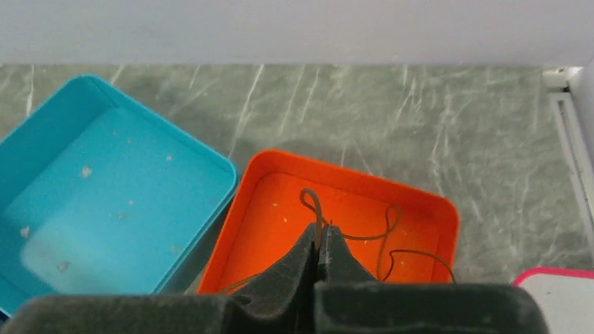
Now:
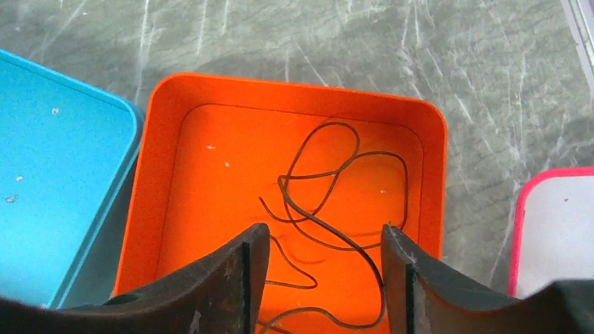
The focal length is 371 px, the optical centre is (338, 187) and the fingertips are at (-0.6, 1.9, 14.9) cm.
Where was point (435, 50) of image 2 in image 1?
[458, 161]
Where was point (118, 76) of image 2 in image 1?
[218, 141]
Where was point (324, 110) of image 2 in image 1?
[368, 192]
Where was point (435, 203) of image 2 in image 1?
[443, 277]
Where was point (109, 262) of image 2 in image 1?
[187, 278]
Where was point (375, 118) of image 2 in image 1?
[405, 205]
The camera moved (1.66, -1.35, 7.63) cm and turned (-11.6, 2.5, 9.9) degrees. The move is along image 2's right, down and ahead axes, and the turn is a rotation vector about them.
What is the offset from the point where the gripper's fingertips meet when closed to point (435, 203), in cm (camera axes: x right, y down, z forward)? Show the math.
In image 1: (443, 277)
Lens distortion: small
Without the rotation = (443, 277) rotated by (11.6, -2.5, -9.9) degrees = (431, 183)
Parallax in y = 183 - 203 = -20 px
Pixels from centre = 183 - 187 = -4 px
Depth = (focal length * move down - pixels from centre * move ahead) / parallax = (371 * (-1.35) - (-4) * 7.63) / (-20) = (-500.85 - (-30.52)) / (-20) = -470.33 / (-20) = 23.5 cm
Right of the camera = (x - centre x) * depth / focal length = (435 - 338) * 23.5 / 371 = 6.1 cm
Down from the camera = (y - centre y) * depth / focal length = (203 - 187) * 23.5 / 371 = 1.0 cm
Offset = (right, down, depth) - fingertips = (6.1, 1.0, 23.5) - (-0.6, 1.9, 14.9) = (6.7, -0.9, 8.6) cm
Between the fingers? no
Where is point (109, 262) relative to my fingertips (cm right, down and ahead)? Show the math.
In image 1: (187, 278)
Lens distortion: small
Without the rotation = (187, 278) rotated by (11.6, -2.5, -9.9) degrees = (185, 228)
Parallax in x = 185 - 109 = 76 px
Pixels from centre = 185 - 338 = -153 px
Depth = (focal length * move right - pixels from centre * move ahead) / parallax = (371 * 1.66 - (-153) * 7.63) / 76 = (615.86 - (-1167.39)) / 76 = 1783.25 / 76 = 23.5 cm
Right of the camera: about -14.7 cm
Down from the camera: about 4.8 cm
Offset = (right, down, depth) - fingertips = (-14.7, 4.8, 23.5) - (-0.6, 1.9, 14.9) = (-14.1, 2.9, 8.6) cm
Between the fingers? no
